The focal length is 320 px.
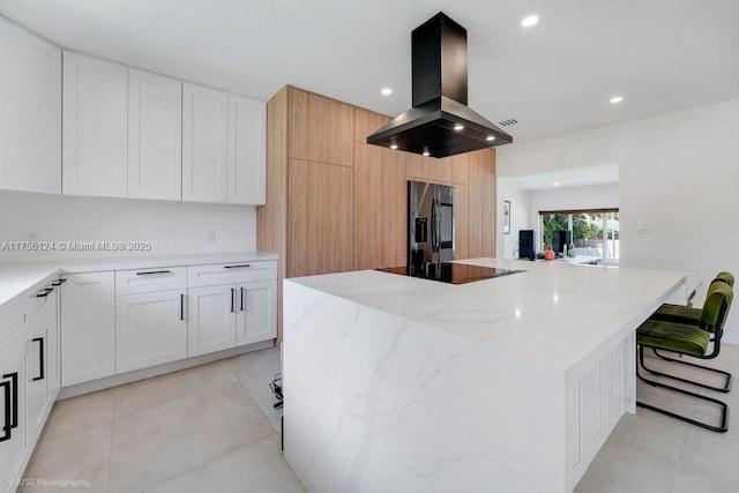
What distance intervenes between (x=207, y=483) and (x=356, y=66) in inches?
111

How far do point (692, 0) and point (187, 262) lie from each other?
3.65m

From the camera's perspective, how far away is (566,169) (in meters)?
4.14

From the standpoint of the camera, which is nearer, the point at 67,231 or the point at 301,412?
the point at 301,412

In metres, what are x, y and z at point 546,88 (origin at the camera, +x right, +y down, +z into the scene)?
(1.60, -1.43, 2.87)

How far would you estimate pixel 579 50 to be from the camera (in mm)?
2268

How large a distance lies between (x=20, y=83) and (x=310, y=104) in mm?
1911

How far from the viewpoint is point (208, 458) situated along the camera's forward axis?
1.62 meters

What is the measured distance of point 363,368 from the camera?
1.13 meters

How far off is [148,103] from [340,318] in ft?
8.46

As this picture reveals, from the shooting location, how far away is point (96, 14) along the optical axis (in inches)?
75.2

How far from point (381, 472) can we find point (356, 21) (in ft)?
7.70

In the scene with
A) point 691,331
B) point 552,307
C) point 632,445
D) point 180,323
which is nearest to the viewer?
point 552,307

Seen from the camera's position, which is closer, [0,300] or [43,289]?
[0,300]

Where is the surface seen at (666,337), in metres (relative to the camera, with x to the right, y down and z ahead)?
(1.82, 0.56, 1.95)

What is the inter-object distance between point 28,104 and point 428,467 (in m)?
3.03

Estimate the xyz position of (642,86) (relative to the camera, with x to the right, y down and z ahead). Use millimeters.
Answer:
(2387, -1403, 2785)

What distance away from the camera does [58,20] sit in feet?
6.41

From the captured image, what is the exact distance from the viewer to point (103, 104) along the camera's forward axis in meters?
2.39

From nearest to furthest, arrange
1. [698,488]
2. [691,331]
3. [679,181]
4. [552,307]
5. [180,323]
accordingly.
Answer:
[552,307] < [698,488] < [691,331] < [180,323] < [679,181]

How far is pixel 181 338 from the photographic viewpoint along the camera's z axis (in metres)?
2.51

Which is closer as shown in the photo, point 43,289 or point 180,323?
point 43,289

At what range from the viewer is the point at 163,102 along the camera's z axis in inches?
104
